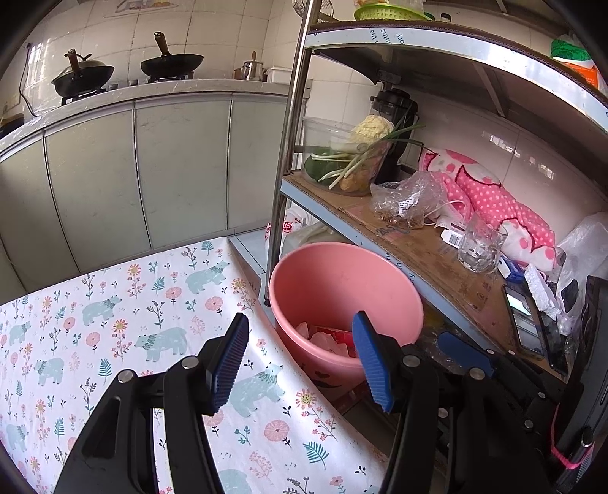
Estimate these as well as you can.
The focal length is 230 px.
Depth reading at pixel (445,181) (centimetres)? Answer in JSON. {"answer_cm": 46.9}
Depth reading at pixel (400,378) (centimetres)? Answer in JSON. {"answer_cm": 7.0}
Depth reading at pixel (311,425) (centimetres)? Answer in JSON. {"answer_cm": 17.3}
